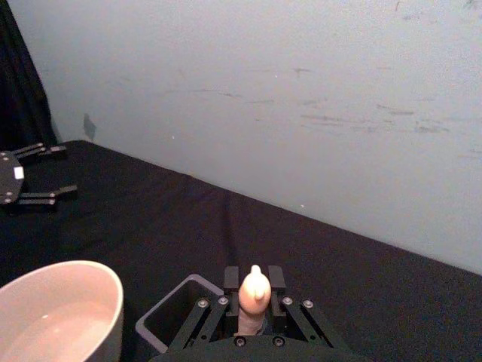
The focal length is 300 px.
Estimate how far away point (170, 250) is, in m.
0.412
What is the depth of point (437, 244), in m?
0.372
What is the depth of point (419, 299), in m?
0.323
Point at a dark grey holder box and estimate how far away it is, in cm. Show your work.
Position in the image: (160, 324)
Edges: (147, 340), (207, 280)
Span in pixels = √((207 - 147)² + (340 - 280)²) = 85 px
Actual span ≈ 5.3 cm
Depth = focal length × actual span / span in pixels = 300 × 5.3 / 85 = 18.7 cm
